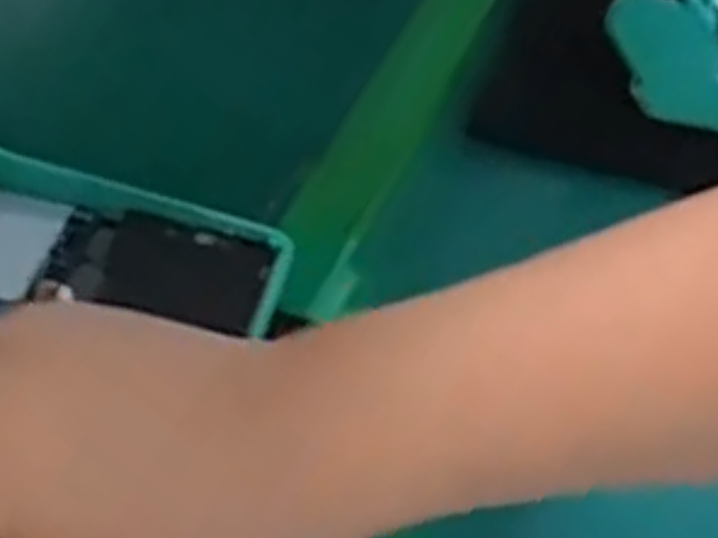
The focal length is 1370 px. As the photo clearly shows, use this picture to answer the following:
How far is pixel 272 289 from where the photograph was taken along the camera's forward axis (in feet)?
1.501

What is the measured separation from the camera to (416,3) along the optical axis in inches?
27.08

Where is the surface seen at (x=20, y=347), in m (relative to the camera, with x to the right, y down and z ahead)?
(-0.070, 0.016, 0.278)

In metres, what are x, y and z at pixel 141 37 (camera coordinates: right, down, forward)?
(-0.128, -0.136, 0.799)

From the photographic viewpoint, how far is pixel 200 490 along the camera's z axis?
289 millimetres

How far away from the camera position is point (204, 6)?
782 millimetres

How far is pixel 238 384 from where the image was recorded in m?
0.301

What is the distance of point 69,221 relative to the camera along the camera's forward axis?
1.577 feet

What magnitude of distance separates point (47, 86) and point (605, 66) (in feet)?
1.195

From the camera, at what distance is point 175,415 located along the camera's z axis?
28.6 centimetres

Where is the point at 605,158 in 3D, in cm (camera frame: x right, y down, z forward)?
(10.8, -4.9, 61.6)

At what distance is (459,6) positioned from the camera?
65.1cm

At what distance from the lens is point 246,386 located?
30.1 cm
